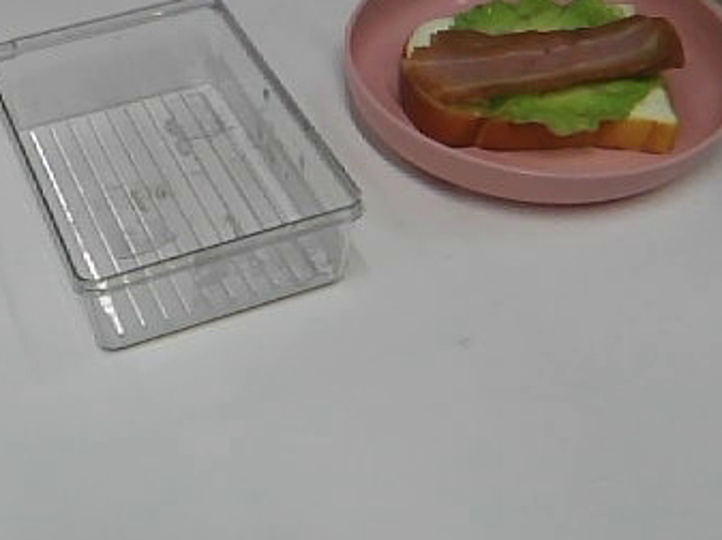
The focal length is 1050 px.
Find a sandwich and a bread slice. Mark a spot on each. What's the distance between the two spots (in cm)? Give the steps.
Sandwich: pixel (532, 71), depth ≈ 53.8 cm
Bread slice: pixel (650, 125), depth ≈ 53.2 cm
Difference across the image ≈ 6.4 cm
Depth difference = 53.8 − 53.2 = 0.6 cm
Straight-line distance = √(difference across the image² + depth difference²) = √(6.4² + 0.6²) = 6.4 cm
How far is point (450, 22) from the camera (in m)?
0.60
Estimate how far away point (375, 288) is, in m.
0.50
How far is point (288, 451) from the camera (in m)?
0.44
